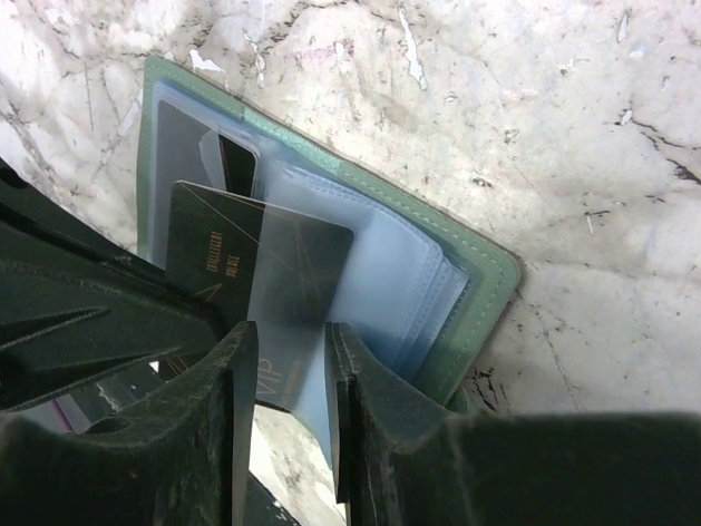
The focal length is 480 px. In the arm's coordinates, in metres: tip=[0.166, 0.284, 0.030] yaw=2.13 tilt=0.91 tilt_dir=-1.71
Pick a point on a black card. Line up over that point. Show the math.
Black card: at (256, 256)
Going straight down, the gripper lands at: (310, 322)
Error right in the picture ≈ -0.016 m
Error up in the picture ≈ 0.020 m
Picture right, in the arm's axes = (cos(yaw), sin(yaw)) = (cos(2.13), sin(2.13)) = (-0.531, 0.848)
Picture up, in the arm's axes = (-sin(yaw), cos(yaw)) = (-0.848, -0.531)
Move = error right × picture right + error up × picture up = -0.016 × (-0.531, 0.848) + 0.020 × (-0.848, -0.531) = (-0.008, -0.024) m
Goal = tip + move = (0.166, 0.284) + (-0.008, -0.024) = (0.158, 0.260) m
Distance to move = √((-0.008)² + (-0.024)²) = 0.025 m
Lined up already (within 0.02 m)? 0.025 ≥ 0.02, so no
